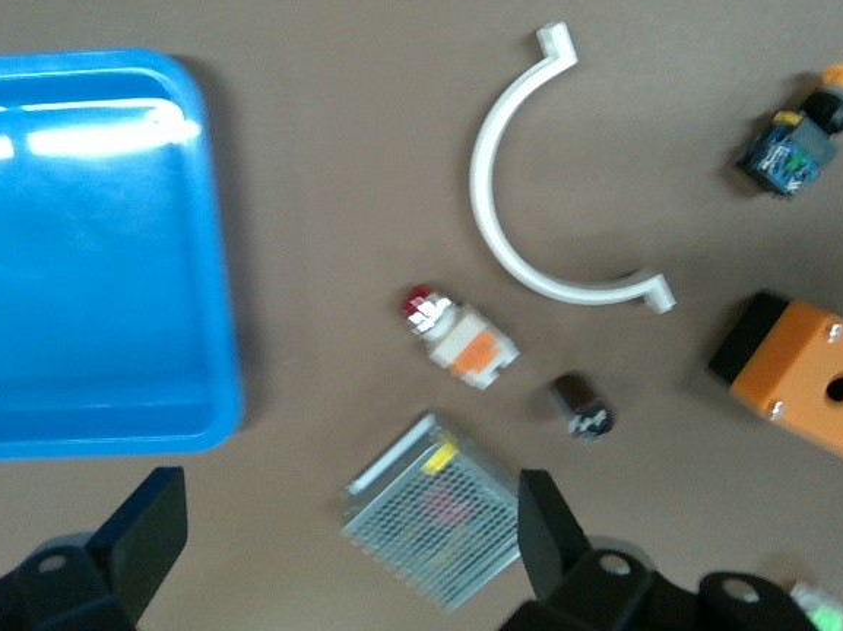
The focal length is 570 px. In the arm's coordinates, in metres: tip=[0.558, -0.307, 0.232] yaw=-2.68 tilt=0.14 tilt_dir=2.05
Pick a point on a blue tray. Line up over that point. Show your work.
Blue tray: pixel (76, 327)
Going straight down, the gripper lands at: (371, 297)
Offset right in the picture ≈ -0.211 m
Offset up in the picture ≈ -0.018 m
Picture right, in the arm's axes = (cos(yaw), sin(yaw)) = (cos(-2.68), sin(-2.68)) = (-0.895, -0.445)
Picture up, in the arm's axes = (-sin(yaw), cos(yaw)) = (0.445, -0.895)
Move = offset right * picture right + offset up * picture up = -0.211 * (-0.895, -0.445) + (-0.018) * (0.445, -0.895) = (0.181, 0.110) m
Target = tip + move = (0.558, -0.307) + (0.181, 0.110) = (0.739, -0.197) m
Distance to move = sqrt(0.181^2 + 0.110^2) = 0.212 m
Lined up to begin with (within 0.02 m)? 0.212 >= 0.02, so no
